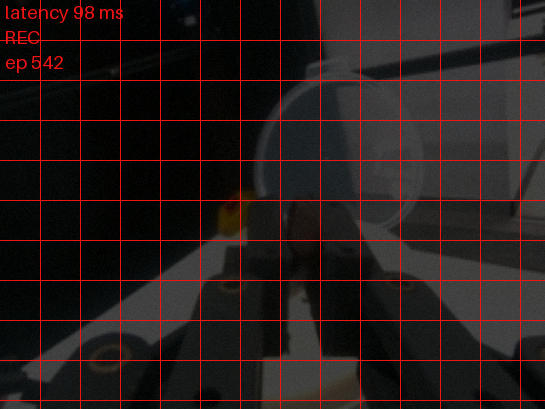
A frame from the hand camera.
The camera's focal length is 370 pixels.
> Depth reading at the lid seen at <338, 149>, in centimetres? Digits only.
31.0
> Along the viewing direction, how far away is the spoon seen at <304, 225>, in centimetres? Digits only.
9.4
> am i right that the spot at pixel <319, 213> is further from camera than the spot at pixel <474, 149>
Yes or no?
No.
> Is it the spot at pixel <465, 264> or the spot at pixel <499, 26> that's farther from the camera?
spot at pixel <499, 26>
